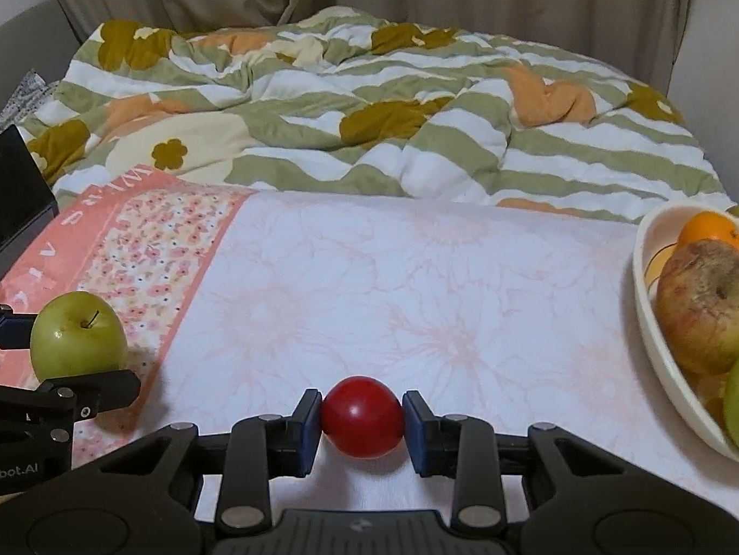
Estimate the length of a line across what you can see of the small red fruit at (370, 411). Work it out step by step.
Real span ~ 2.7 cm
Opposite edges: (333, 444), (392, 393)
Apparent span = sqrt((392 - 333)**2 + (444 - 393)**2) = 78 px
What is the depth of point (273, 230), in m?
0.258
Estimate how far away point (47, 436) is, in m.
0.096
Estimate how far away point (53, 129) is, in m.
0.677
